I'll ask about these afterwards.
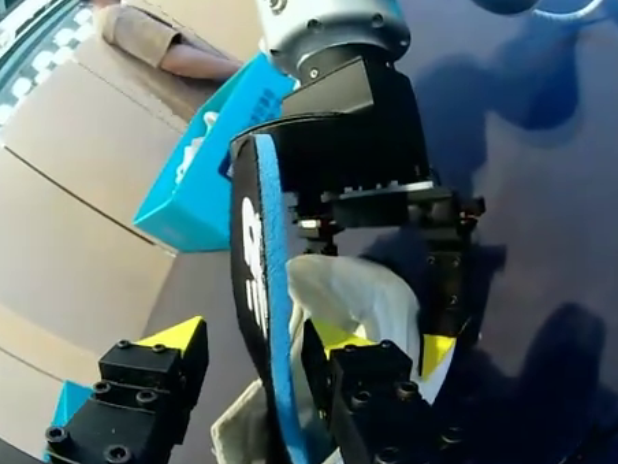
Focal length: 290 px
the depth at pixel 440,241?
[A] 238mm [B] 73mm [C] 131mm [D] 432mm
C
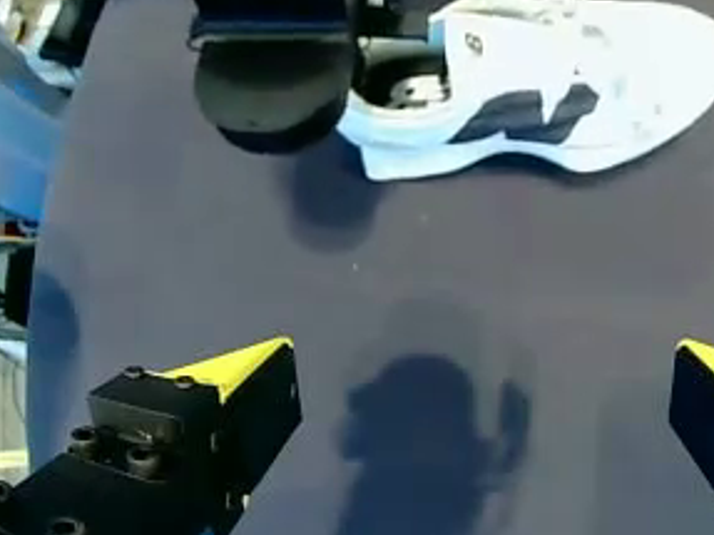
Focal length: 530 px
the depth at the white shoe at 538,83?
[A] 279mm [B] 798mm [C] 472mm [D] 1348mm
A
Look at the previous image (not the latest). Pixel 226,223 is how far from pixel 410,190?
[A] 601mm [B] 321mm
B
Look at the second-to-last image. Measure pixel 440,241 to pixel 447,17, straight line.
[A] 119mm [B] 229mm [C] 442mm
C
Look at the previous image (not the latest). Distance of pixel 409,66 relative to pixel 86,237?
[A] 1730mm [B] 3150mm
A
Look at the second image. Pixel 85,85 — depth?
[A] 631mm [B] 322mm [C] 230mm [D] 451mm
D
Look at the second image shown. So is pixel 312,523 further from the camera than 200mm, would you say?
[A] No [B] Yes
B
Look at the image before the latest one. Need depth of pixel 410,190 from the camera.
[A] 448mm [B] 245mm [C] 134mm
C
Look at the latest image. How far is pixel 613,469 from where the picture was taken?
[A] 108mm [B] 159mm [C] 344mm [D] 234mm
C
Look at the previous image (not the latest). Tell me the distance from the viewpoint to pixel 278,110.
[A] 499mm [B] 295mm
A
